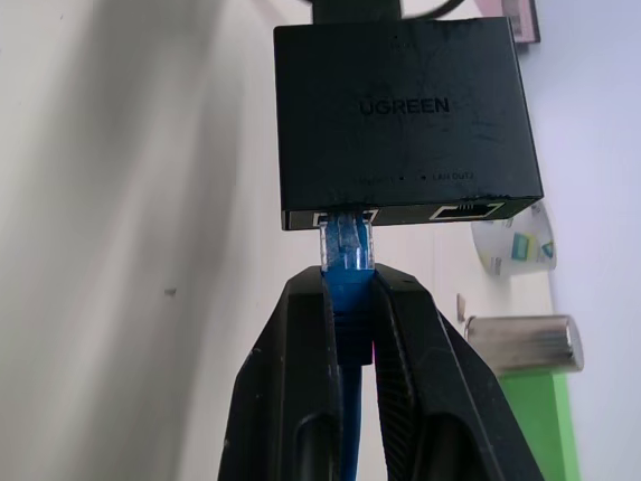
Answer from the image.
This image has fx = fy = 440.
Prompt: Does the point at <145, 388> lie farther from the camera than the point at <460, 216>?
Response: Yep

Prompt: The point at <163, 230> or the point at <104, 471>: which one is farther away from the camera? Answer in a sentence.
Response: Checking the point at <163, 230> against the point at <104, 471>, the farther from the camera turns out to be the point at <163, 230>.

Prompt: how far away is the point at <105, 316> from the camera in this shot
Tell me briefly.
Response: The point at <105, 316> is at a depth of 0.127 m.

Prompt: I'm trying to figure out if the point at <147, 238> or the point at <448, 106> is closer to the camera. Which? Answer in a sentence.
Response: Between the point at <448, 106> and the point at <147, 238>, the nearer to the camera turns out to be the point at <448, 106>.

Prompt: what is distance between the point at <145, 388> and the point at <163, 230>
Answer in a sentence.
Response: The direct distance between the point at <145, 388> and the point at <163, 230> works out to 0.052 m.

